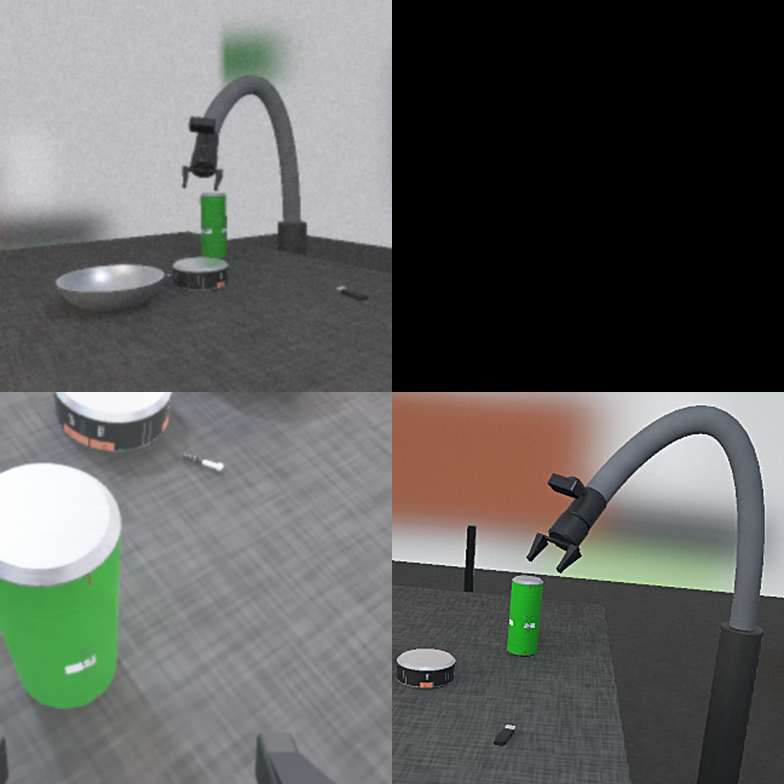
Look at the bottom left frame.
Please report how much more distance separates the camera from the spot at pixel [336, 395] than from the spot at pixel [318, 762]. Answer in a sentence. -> The spot at pixel [336, 395] is more remote from the camera than the spot at pixel [318, 762] by 17.0 cm.
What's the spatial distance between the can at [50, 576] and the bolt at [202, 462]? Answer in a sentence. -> The can at [50, 576] and the bolt at [202, 462] sit about 23.7 cm from each other.
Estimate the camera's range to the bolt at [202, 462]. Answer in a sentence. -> The z-distance from the camera to the bolt at [202, 462] is 37.8 cm.
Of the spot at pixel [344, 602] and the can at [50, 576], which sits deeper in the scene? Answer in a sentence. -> Of the pair the spot at pixel [344, 602] and the can at [50, 576], the one farther out is the spot at pixel [344, 602].
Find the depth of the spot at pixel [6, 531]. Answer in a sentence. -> The camera sees the spot at pixel [6, 531] at a depth of 16.8 cm.
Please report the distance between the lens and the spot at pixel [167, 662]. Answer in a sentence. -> The distance from the camera to the spot at pixel [167, 662] comes out to 29.7 cm.
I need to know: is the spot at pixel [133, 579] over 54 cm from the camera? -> no
